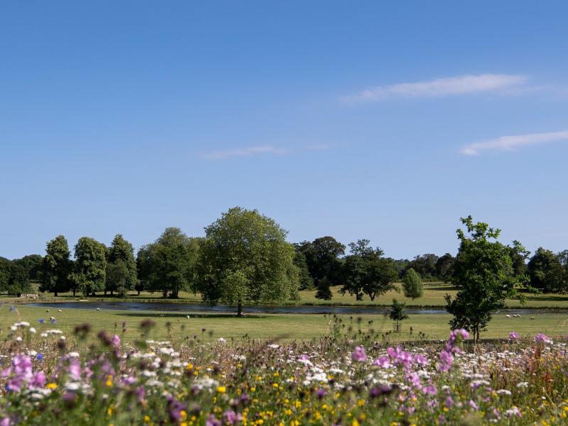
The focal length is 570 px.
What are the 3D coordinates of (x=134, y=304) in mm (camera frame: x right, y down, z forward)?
(-21028, 12875, 79871)

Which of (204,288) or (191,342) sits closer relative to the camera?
(191,342)

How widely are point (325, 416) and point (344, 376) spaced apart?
1.85 metres

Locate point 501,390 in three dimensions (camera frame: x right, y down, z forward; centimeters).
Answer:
(290, 237, 756)

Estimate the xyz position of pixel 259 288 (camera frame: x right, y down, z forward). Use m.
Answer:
(-2.20, 6.87, 51.87)

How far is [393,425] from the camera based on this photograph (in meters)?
6.55

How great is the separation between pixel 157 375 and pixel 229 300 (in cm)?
4479

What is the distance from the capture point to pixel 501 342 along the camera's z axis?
25.5 m

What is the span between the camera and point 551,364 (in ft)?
38.6

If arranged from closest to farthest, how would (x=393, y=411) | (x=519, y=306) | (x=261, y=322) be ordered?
(x=393, y=411) < (x=261, y=322) < (x=519, y=306)

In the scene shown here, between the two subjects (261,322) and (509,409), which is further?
(261,322)

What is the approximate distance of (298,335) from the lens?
31.2 m

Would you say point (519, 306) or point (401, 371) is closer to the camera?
point (401, 371)

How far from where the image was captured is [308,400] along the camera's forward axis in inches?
284

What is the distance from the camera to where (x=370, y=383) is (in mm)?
7070

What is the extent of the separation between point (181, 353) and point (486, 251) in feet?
51.8

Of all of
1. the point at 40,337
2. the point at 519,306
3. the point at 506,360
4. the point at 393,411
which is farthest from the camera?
the point at 519,306

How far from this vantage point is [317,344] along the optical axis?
17.2m

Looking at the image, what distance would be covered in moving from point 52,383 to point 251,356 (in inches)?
151

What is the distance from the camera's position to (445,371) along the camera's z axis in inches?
359

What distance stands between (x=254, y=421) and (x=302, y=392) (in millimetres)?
680

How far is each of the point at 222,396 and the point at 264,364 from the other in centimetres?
358

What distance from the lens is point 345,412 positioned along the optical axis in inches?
258
